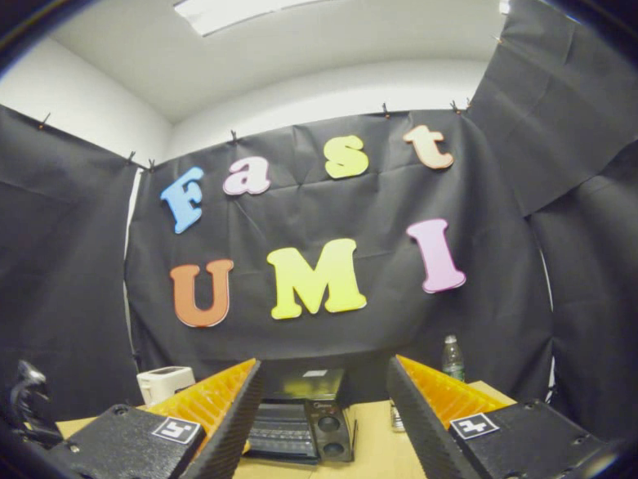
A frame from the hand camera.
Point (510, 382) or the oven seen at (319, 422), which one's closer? The oven seen at (319, 422)
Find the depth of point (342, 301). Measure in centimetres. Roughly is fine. 93 centimetres
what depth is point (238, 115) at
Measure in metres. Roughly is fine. 2.15 metres
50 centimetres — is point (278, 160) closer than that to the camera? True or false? False
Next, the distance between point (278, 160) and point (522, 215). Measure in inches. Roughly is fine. 46 inches
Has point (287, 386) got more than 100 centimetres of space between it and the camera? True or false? False
